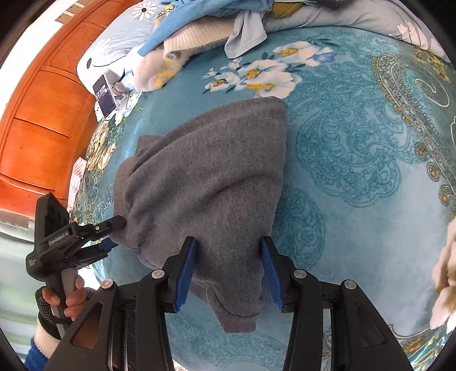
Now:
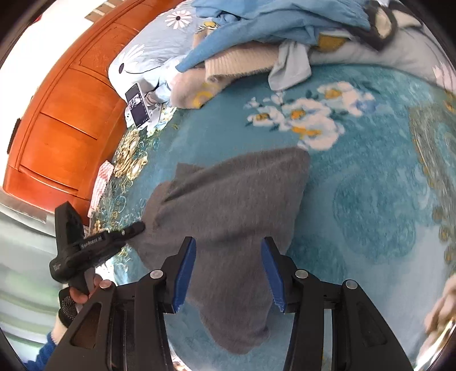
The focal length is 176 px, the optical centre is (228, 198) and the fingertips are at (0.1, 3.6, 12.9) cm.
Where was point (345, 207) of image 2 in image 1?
[310, 149]
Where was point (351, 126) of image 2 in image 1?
[308, 75]
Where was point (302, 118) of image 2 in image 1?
[257, 76]
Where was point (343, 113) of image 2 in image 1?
[300, 65]
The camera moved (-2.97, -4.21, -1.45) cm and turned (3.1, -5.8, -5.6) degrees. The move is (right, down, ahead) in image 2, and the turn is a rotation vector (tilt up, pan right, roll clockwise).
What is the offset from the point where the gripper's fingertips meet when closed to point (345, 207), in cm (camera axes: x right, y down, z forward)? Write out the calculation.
Match in image 1: (310, 149)
Lens distortion: too large to triangulate
Estimated depth ~ 16.6 cm
Right of the camera ~ 13.2 cm
Down from the camera ~ 1.0 cm
Offset = (right, down, depth) - fingertips = (13.2, 1.0, 16.6) - (0.1, 3.6, 12.9) = (13.1, -2.6, 3.7) cm
If I closed now, would that point be between the fingertips? no
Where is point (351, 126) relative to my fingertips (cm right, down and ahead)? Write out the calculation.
Match in image 1: (308, 75)
Lens distortion: too large to triangulate
Estimated depth ~ 18.1 cm
Right of the camera ~ 16.7 cm
Down from the camera ~ -9.8 cm
Offset = (right, down, depth) - fingertips = (16.7, -9.8, 18.1) - (0.1, 3.6, 12.9) = (16.6, -13.4, 5.2) cm
If I closed now, would that point be between the fingertips? no
